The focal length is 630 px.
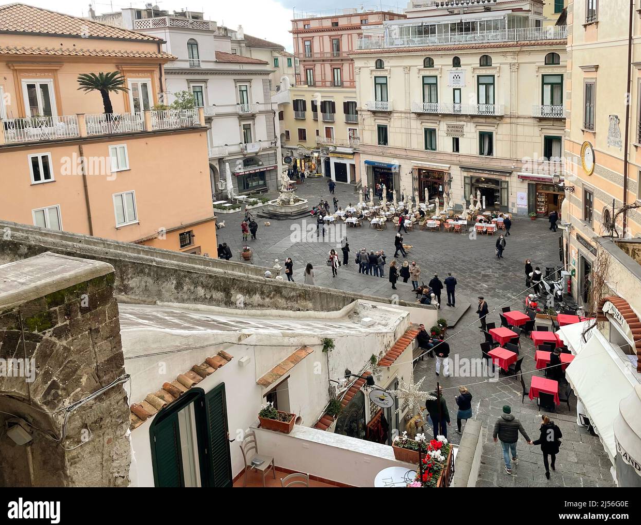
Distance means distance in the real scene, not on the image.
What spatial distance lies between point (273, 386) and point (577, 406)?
25.8 feet

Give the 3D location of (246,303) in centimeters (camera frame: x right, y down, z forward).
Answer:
(-131, 73, 1116)

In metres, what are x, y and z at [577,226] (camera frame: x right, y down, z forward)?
(9.00, -1.27, 22.06)

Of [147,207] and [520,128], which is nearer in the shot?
[147,207]

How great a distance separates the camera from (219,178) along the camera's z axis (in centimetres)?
4596

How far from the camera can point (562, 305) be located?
843 inches

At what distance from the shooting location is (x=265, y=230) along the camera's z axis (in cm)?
3641

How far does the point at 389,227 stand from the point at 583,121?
52.7 ft

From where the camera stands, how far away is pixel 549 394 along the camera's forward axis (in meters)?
14.5

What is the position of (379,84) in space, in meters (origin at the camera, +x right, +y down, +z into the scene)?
(4.07, -12.20, 42.87)

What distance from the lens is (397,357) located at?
1365 cm

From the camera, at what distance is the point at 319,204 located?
39.7m

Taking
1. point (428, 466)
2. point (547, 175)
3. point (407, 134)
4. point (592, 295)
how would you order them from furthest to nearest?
point (407, 134), point (547, 175), point (592, 295), point (428, 466)

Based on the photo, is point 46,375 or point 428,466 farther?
point 428,466

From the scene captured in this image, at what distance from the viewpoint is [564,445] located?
39.7 ft

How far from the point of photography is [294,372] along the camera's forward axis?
10.1 meters

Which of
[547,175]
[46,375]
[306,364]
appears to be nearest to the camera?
[46,375]

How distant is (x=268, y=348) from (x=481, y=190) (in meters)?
31.8

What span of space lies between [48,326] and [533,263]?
25.0 meters

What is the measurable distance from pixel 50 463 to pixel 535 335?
14.6 metres

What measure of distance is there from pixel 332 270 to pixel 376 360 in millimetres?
14087

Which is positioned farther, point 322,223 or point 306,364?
point 322,223

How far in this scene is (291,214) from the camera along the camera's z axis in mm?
39256
